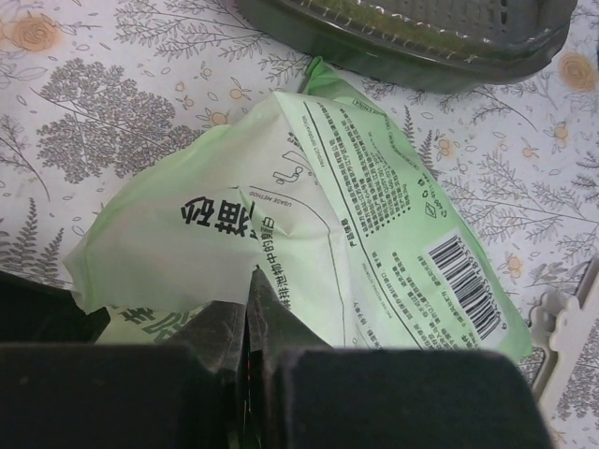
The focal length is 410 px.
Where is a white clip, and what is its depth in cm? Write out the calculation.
Pixel: (562, 318)
Edge pixels: (530, 319), (584, 343)
Size in pixels = sqrt((584 - 530)**2 + (343 - 319)**2) = 59 px
Real size ~ 4.3 cm
Depth = focal length * real size / size in pixels = 410 * 4.3 / 59 = 29.9 cm
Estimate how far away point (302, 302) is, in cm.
15.1
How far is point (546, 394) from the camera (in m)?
0.296
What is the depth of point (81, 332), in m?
0.159
